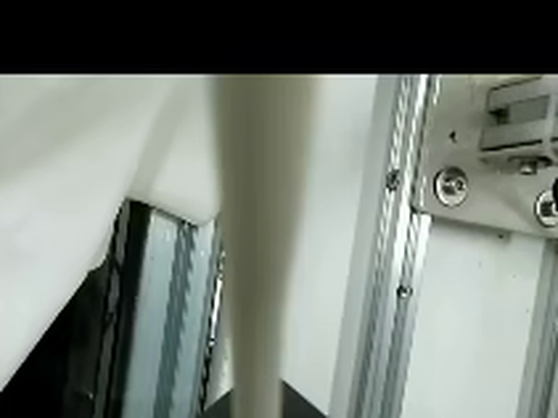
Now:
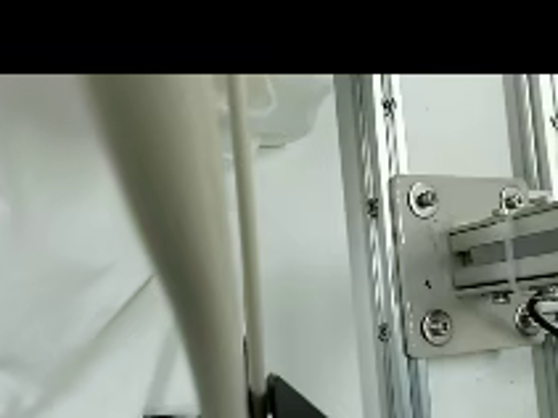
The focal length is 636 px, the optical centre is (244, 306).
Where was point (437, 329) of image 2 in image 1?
[451, 187]
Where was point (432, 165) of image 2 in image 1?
out of view
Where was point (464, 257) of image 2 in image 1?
[498, 117]
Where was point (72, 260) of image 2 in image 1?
out of view
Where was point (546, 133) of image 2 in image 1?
out of view
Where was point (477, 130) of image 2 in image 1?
out of view
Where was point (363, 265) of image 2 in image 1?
[389, 102]
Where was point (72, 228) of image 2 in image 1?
out of view
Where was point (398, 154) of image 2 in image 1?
out of view
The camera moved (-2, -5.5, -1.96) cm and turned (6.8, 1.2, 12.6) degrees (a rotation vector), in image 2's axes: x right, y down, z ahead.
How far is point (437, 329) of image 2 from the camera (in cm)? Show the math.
Match in image 1: (451, 187)
Lens distortion: small
With the camera's turn undone = (451, 187) rotated by (-6.8, -1.2, -12.6) degrees = (411, 224)
Parallax in y = 224 − 329 = -105 px
Pixels from centre = 224 − 306 = -82 px
Depth = (focal length × move down − pixels from centre × move ahead) ÷ parallax = (636 × (-5.5) − (-82) × (-1.96)) ÷ (-105) = (-3498 − 160.72) ÷ (-105) = -3658.72 ÷ (-105) = 34.8 cm
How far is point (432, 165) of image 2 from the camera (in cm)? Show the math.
Match in image 1: out of view, so can't triangulate
Depth by eye ≈ 37.8 cm
